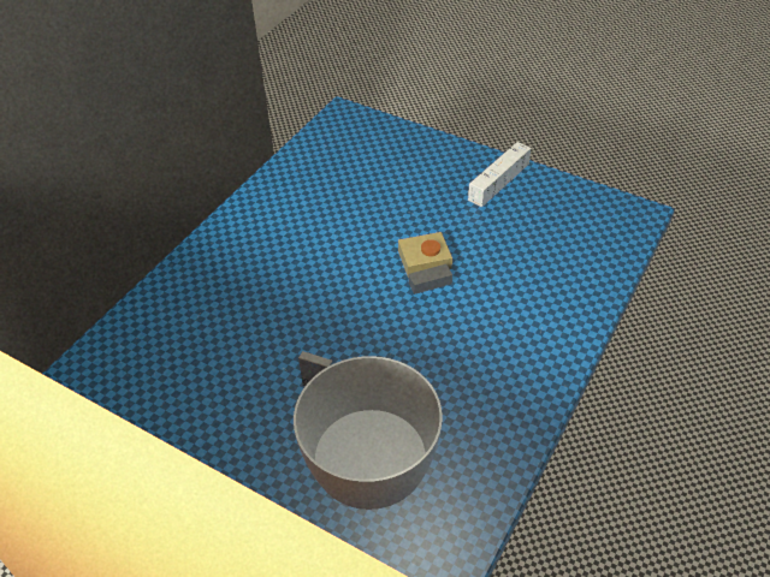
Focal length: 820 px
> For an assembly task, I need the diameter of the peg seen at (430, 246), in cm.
3cm
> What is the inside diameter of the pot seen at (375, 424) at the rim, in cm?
15cm
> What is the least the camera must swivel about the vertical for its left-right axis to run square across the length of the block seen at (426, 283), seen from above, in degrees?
72°
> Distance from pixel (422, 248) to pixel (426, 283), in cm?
5cm
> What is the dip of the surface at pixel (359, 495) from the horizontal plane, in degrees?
81°
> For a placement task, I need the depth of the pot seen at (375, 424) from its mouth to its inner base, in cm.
8cm
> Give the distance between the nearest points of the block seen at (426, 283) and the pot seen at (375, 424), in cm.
18cm
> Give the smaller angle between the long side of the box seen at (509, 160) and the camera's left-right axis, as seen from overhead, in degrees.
50°
